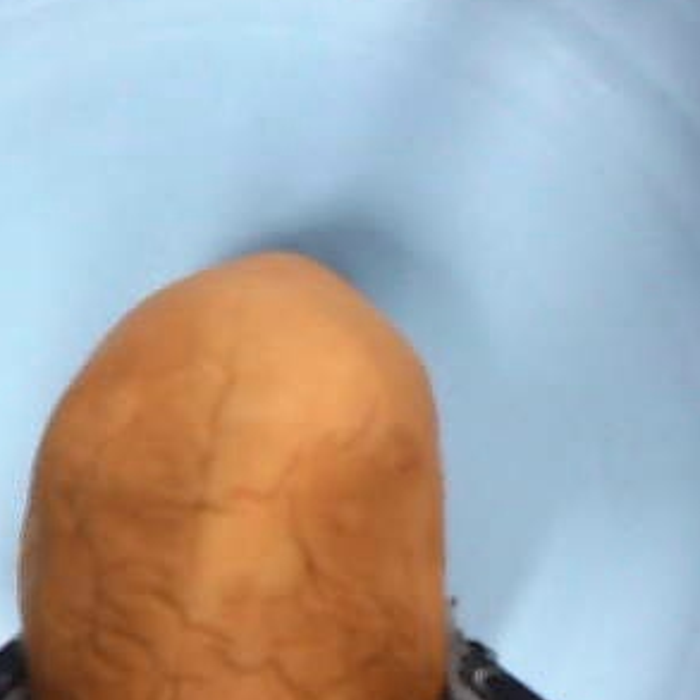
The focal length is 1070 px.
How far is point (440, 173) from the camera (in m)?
0.157
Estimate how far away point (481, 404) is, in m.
0.161
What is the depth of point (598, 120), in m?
0.153
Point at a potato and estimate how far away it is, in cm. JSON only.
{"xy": [235, 533], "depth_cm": 10.7}
